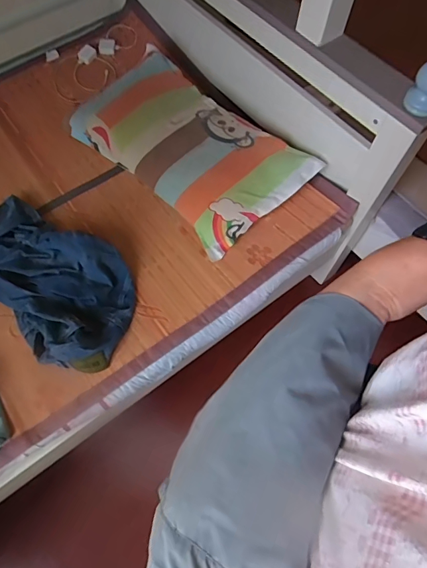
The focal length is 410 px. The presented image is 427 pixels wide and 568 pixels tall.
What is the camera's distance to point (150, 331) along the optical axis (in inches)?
40.61

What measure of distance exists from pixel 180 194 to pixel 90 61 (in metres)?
0.705

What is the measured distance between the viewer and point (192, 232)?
3.843 feet

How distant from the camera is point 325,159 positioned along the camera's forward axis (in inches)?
44.87

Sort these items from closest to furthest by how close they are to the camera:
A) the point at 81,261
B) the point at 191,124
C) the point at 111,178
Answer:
the point at 81,261 < the point at 191,124 < the point at 111,178

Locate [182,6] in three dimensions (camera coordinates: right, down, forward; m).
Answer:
(-0.101, -0.878, 1.293)

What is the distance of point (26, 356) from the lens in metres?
1.013

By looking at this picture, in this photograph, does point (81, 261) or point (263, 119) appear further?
point (263, 119)

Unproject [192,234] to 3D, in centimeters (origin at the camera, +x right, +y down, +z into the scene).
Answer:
(-6.1, -14.4, 117.1)

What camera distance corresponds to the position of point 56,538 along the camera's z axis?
1.362 m

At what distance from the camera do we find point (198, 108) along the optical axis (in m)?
1.209

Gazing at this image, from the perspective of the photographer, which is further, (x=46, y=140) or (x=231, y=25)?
(x=46, y=140)

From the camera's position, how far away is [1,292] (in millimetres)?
1025

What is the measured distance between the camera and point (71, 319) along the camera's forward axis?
3.157 ft

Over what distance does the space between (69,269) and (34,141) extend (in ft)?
1.738

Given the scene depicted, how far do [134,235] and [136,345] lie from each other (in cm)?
34.7

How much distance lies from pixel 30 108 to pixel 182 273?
81.2 cm

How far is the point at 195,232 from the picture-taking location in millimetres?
1168

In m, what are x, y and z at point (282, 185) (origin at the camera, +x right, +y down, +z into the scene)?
(0.188, -0.269, 1.126)

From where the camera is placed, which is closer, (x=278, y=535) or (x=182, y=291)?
(x=278, y=535)

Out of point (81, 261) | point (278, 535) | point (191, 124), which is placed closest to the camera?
point (278, 535)

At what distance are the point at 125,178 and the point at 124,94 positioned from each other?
0.253 m

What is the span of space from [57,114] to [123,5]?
1.873 feet
